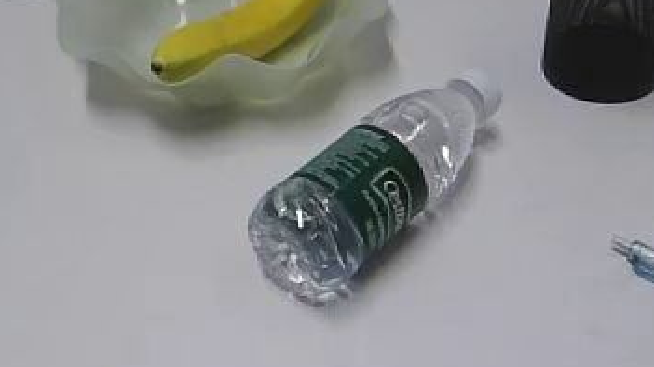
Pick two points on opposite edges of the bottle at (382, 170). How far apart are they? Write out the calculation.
True span ≈ 16.4 cm
Edge pixels: (270, 279), (476, 82)
Apparent span = sqrt((476 - 270)^2 + (279 - 82)^2) = 285 px
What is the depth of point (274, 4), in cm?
59.0
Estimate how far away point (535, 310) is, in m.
0.465
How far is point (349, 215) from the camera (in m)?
0.443
